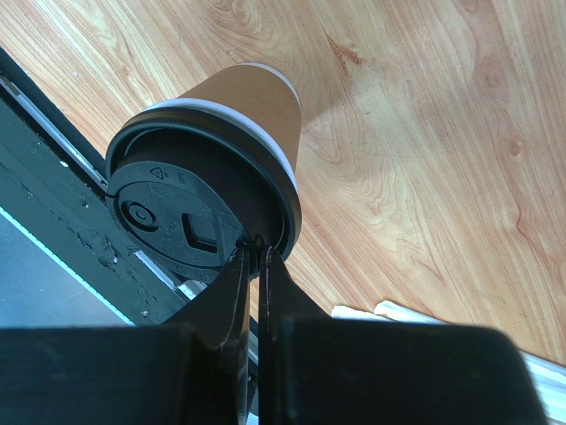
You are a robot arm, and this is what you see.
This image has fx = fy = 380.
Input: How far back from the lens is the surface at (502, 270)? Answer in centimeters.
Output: I'd say 28.7 cm.
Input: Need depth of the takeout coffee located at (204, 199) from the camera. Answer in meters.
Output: 0.135 m, roughly.
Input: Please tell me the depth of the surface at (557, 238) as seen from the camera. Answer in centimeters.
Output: Maybe 26.2 cm.
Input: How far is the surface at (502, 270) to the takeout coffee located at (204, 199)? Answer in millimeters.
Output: Close to 245 mm.
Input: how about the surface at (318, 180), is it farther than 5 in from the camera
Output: Yes.
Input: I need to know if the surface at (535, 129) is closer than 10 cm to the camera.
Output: No.
